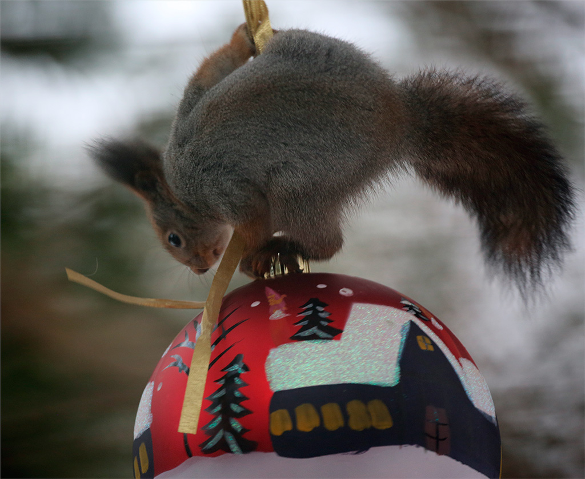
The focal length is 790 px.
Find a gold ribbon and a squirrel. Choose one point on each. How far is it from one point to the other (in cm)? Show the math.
Gold ribbon: at (204, 336), depth ≈ 38.6 cm
Squirrel: at (340, 158), depth ≈ 39.4 cm
Gap in the image plane ≈ 11.1 cm
Depth gap = 39.4 - 38.6 = 0.8 cm
Distance = √(gap in the image plane² + depth gap²) = √(11.1² + 0.8²) = 11.1 cm
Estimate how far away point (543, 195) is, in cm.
41.9
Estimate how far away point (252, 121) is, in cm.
39.5
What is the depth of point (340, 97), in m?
0.395
